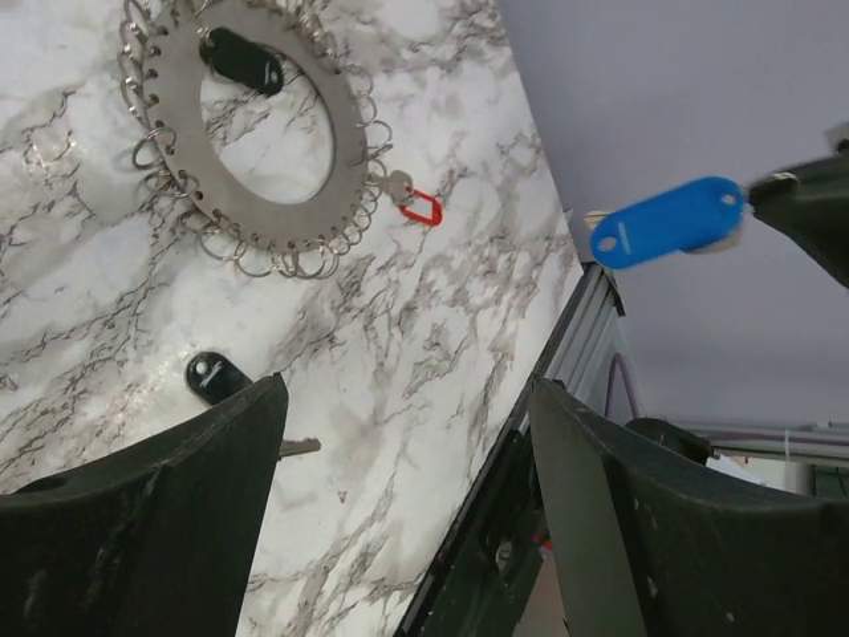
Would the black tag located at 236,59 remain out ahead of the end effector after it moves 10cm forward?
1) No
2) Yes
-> 2) Yes
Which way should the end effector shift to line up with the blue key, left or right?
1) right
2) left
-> 1) right
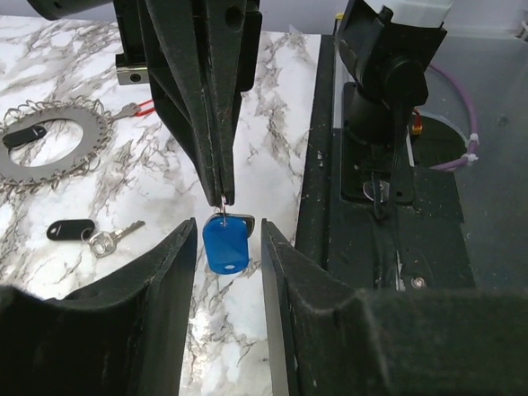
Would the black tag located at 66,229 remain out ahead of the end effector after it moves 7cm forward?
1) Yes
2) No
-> 1) Yes
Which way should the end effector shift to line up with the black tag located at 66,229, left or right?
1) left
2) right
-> 1) left
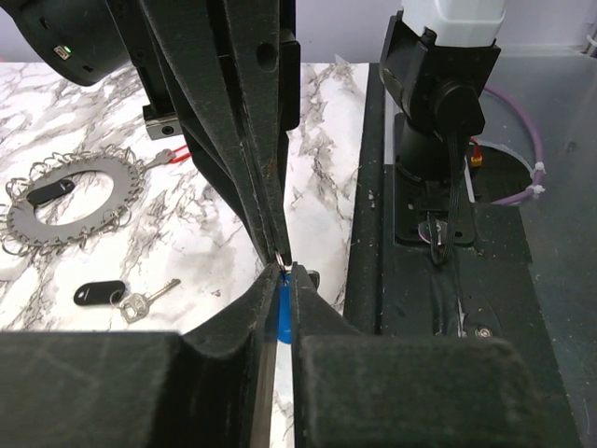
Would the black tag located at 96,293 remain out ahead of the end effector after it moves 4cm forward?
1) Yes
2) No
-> 1) Yes
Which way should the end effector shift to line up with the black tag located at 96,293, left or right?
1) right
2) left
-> 2) left
